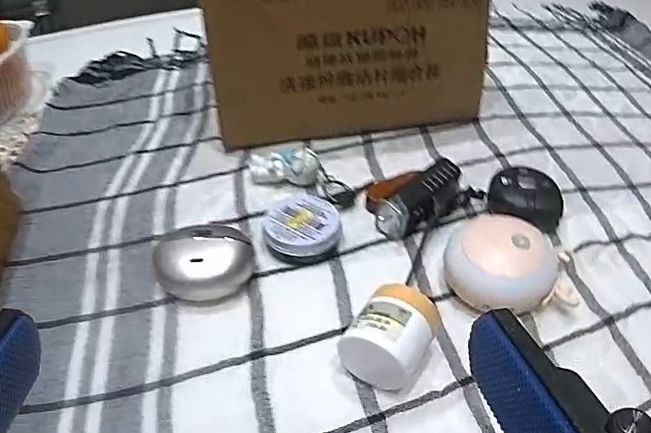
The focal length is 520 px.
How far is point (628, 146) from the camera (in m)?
0.382
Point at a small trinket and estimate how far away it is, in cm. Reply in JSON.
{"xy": [282, 167], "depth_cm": 38.3}
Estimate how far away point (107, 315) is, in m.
0.299
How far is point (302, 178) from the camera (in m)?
0.378
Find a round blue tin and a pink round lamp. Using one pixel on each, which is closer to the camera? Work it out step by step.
Round blue tin: at (300, 227), depth ≈ 32.2 cm
Pink round lamp: at (502, 264), depth ≈ 26.0 cm
Compare the depths: 26.0 < 32.2
Closer: pink round lamp
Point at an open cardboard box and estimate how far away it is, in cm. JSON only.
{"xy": [345, 44], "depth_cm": 38.6}
